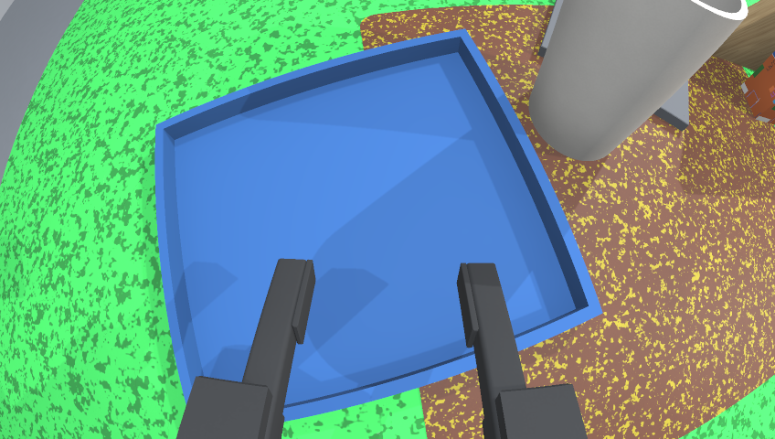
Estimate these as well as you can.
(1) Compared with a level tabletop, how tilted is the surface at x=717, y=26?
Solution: 88°
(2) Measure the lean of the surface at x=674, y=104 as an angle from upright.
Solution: 90°
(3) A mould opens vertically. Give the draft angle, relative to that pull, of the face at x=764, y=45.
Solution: 21°
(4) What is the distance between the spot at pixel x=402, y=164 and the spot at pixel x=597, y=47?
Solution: 10.7 cm
